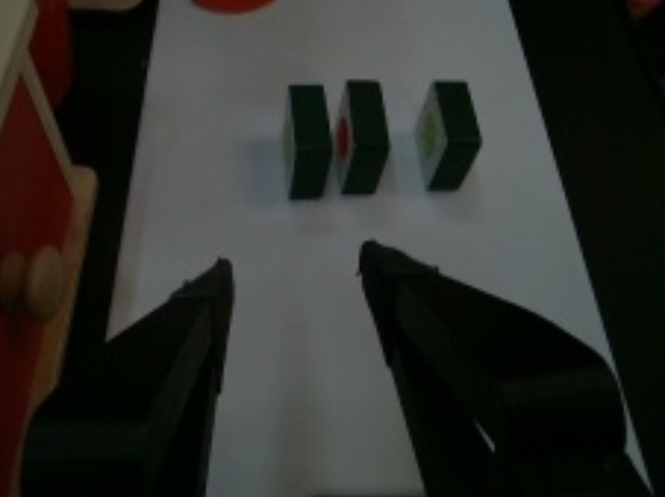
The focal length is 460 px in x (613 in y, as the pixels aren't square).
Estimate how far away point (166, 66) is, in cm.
29.1
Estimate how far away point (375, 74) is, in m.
0.303
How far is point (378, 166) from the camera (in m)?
0.244
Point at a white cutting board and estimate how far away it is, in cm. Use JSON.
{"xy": [307, 407], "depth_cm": 21.6}
